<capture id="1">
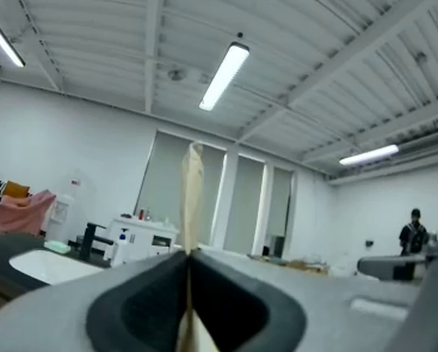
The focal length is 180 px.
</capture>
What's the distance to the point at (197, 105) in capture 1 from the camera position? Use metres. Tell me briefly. 2.91 m, roughly.
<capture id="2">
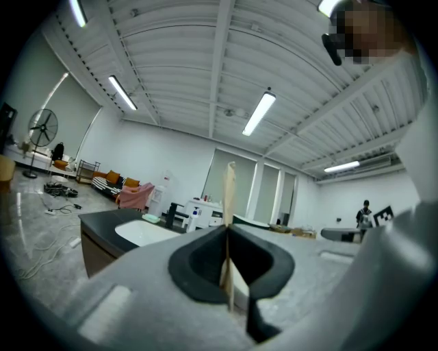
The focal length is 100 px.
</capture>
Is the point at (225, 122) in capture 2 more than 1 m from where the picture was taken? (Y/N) Y.
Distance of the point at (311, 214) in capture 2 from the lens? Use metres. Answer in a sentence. That's 3.36 m.
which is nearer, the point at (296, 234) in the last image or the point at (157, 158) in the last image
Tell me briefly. The point at (296, 234) in the last image, it seems.
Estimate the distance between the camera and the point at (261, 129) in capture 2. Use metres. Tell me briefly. Maybe 2.36 m.
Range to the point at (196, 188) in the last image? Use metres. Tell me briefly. Roughly 2.94 m.
